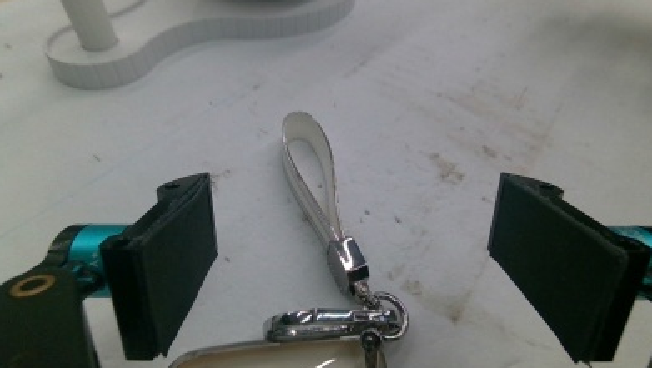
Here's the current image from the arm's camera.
Report the depth value at the keychain strap @ (x=317, y=177).

roughly 177 mm

Can you tell me which is farther away, the surface at (x=366, y=268) or the surface at (x=496, y=10)?

the surface at (x=496, y=10)

What distance is the surface at (x=175, y=253) from the camera at?

roughly 79 mm

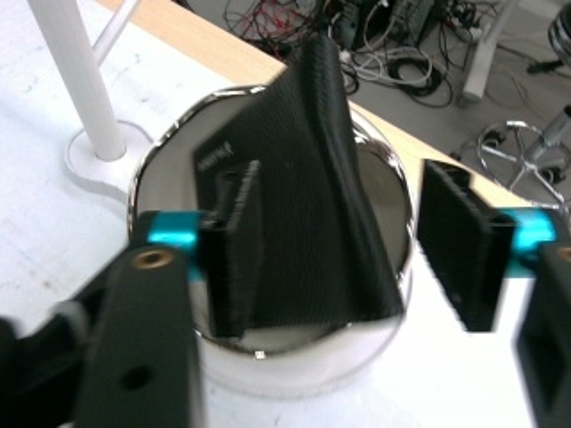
Report the depth value at the black wallet @ (x=307, y=188).

roughly 134 mm

Can you tell me which is farther away, the surface at (x=454, y=102) or the surface at (x=511, y=357)?

the surface at (x=454, y=102)

What distance is the surface at (x=561, y=20) from the camera at?

roughly 746 mm

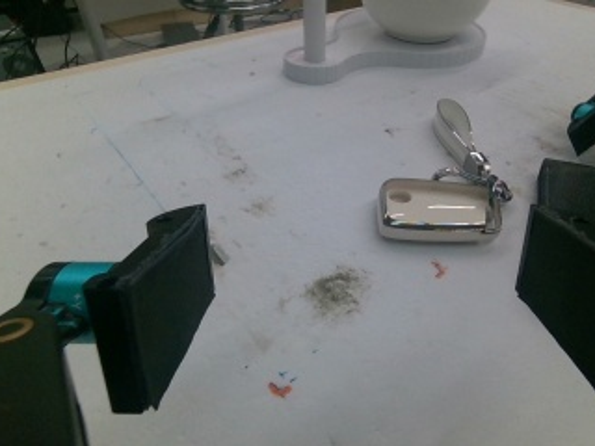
Report the depth value at the key fob @ (x=437, y=209).

roughly 216 mm

Can you tell me which is farther away, the surface at (x=543, y=411) or the surface at (x=582, y=246)?

the surface at (x=543, y=411)

What distance is the surface at (x=324, y=39) from the camera at?

roughly 365 mm

